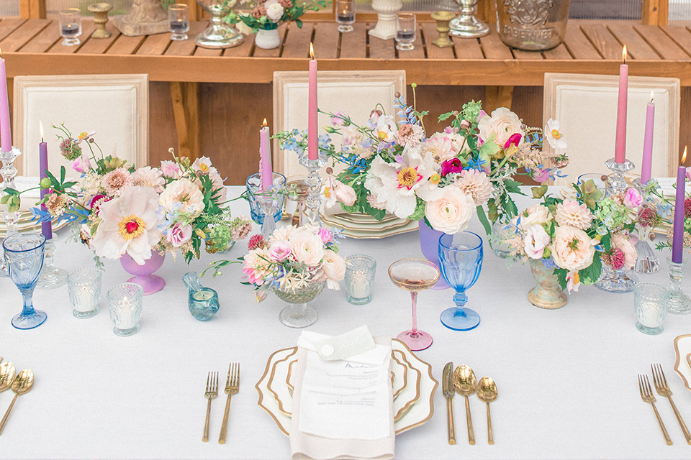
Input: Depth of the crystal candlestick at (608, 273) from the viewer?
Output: Maybe 204 centimeters.
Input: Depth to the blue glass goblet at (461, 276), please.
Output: Its depth is about 189 centimeters.
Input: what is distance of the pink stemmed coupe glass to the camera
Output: Its depth is about 182 centimeters.
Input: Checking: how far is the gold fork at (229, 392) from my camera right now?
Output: Approximately 174 centimeters.
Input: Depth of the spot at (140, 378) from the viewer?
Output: The spot at (140, 378) sits about 178 centimeters away.
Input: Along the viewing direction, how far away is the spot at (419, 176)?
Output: The camera is 192 centimeters from the spot at (419, 176).
